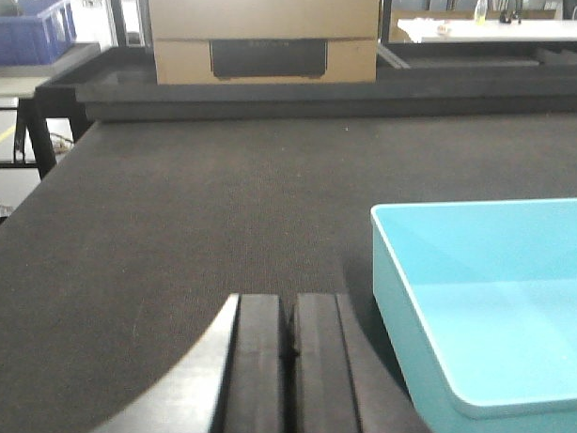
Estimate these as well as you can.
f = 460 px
I'm checking: pixel <509, 42> further than 4800 millimeters from the camera? Write 1 for yes and 0 for no. 0
Which is the far one, pixel <373, 110> or pixel <27, 84>? pixel <27, 84>
How much distance separates the camera from pixel <538, 205>? 489 millimeters
How far apart are pixel <538, 205> and pixel <557, 111> in real space, point to point? 688 millimeters
the depth at pixel <557, 111>? 1043 millimeters
